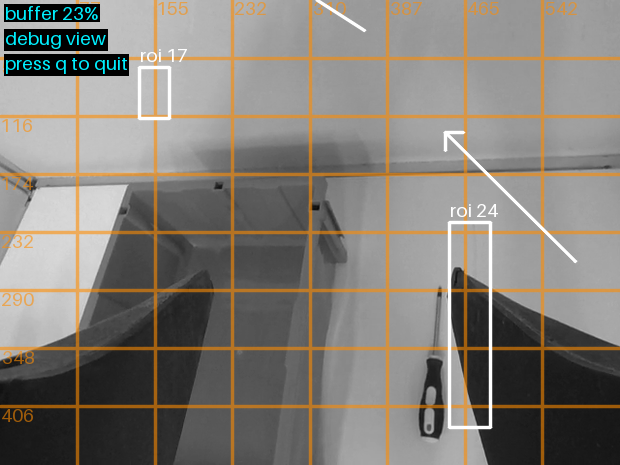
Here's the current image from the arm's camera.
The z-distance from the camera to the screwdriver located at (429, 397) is 0.507m.
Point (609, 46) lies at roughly 0.458m from the camera.
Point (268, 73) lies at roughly 0.568m from the camera.
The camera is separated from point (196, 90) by 0.618m.
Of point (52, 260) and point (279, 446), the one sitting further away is point (52, 260).
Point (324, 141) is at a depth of 0.681m.
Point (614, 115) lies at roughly 0.543m from the camera.
